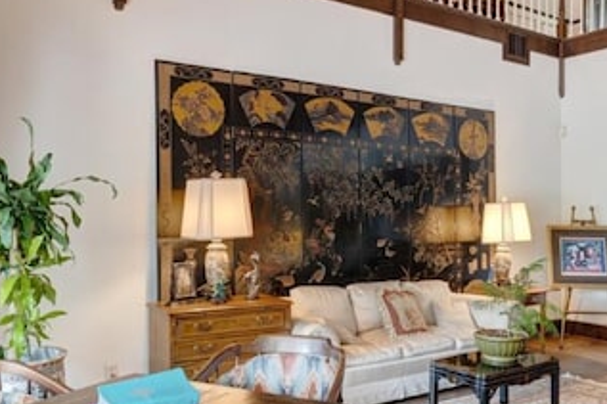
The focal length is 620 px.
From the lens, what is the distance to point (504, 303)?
16.1ft

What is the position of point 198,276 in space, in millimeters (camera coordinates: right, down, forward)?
(-779, 574, 4790)

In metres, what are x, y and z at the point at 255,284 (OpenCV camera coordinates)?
(-0.34, 0.61, 4.60)

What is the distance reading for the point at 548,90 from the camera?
23.6 feet

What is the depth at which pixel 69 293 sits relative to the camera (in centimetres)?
438

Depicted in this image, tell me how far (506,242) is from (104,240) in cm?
387

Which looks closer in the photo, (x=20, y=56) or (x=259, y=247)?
(x=20, y=56)

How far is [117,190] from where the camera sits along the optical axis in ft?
15.1

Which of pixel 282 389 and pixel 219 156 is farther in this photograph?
pixel 219 156

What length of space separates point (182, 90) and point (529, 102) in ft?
13.6

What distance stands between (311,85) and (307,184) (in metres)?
0.87

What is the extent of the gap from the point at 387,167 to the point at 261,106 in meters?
1.39

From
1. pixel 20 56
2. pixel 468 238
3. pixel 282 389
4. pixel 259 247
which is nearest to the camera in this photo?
pixel 282 389

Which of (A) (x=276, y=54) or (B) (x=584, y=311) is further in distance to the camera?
(B) (x=584, y=311)

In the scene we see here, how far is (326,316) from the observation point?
193 inches

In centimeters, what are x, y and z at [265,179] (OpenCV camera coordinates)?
(-29, -18, 514)

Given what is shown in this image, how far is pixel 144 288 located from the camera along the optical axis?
465 centimetres

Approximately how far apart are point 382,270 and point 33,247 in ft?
10.6

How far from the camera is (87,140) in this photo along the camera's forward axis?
4498 millimetres

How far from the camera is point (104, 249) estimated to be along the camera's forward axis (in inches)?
178

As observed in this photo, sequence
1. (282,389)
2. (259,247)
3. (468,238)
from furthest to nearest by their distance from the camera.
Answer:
(468,238) → (259,247) → (282,389)

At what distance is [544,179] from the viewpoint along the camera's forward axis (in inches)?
280

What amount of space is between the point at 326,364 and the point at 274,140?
312 centimetres
